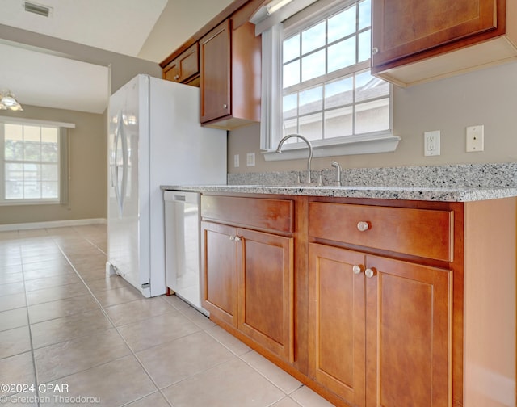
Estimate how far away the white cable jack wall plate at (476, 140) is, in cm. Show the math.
Edges: (475, 125), (474, 151)
True size ≈ 11.4 cm
Size in the image = √((475 - 474)² + (151 - 125)²) = 26 px
Focal length ≈ 310 px
Distance from the camera = focal length · true size / size in the image = 310 · 11.4 / 26 = 135.9 cm
